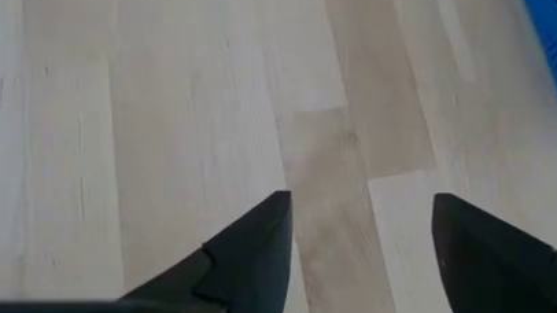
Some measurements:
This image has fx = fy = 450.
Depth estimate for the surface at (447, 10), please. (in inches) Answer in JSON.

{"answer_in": 11.8}

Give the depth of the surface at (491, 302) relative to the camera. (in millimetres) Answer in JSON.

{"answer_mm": 75}

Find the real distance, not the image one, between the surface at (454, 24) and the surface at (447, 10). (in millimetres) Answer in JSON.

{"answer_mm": 12}

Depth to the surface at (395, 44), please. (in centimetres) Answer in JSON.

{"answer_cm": 28.9}

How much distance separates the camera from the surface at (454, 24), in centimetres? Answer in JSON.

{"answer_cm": 29.7}

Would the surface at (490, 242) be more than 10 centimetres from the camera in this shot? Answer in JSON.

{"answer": false}

